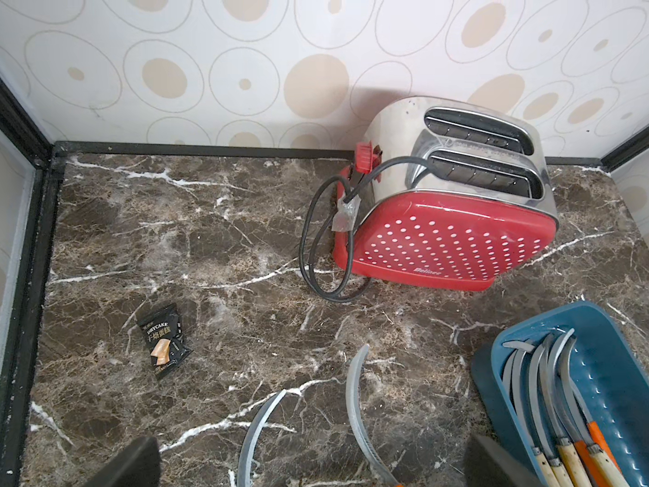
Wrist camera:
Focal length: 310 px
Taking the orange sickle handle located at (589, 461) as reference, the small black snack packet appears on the left side in the photo.
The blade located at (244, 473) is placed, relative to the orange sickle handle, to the left in this shot.
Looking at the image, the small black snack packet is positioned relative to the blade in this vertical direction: up.
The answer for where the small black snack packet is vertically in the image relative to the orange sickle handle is up.
